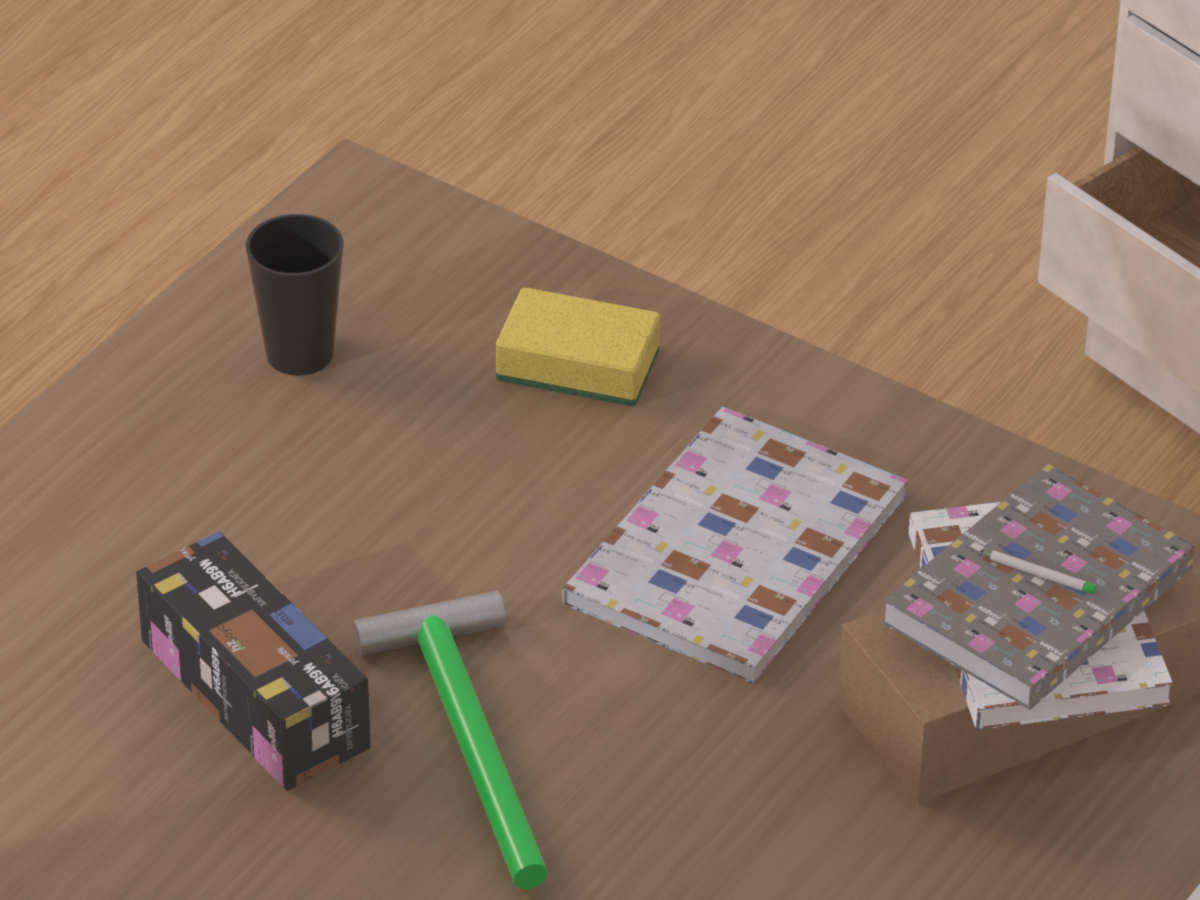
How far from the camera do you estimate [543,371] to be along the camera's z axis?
360.7cm

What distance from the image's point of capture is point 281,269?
3628 millimetres

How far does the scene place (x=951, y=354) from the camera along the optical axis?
4.863 metres

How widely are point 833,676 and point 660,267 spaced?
5.336 ft

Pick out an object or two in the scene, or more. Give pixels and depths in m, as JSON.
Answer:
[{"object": "book", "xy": [1029, 611], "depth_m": 3.257}]

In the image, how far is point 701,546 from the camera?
3463mm

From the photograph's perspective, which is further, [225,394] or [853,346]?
[853,346]

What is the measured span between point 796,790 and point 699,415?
410 mm

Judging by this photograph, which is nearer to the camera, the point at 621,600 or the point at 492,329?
the point at 621,600

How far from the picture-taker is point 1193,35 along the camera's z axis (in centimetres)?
447.7

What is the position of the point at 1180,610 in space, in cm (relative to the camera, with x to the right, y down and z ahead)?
(41.8, 11.6, 332.2)

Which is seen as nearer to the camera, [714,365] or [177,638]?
[177,638]

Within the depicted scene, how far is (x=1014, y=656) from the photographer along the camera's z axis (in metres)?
3.223

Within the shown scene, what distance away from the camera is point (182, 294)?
12.154ft

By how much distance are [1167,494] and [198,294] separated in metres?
1.354

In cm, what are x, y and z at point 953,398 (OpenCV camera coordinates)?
(36.8, -5.4, 481.1)

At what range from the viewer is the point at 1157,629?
330.7 cm

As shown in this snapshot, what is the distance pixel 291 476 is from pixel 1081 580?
643 millimetres
